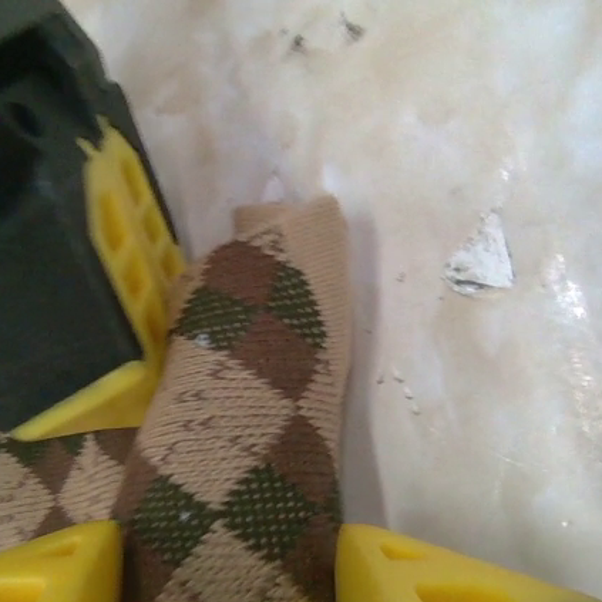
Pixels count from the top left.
How far vertically does the roll at (251, 470) sit from the gripper's forward line, in the gripper's own frame in m? Up 0.012 m
Depth to the roll at (251, 470), please. Answer in m. 0.094 m
lateral delta fingertips to the roll at (251, 470)
Answer in m. Right 0.003 m
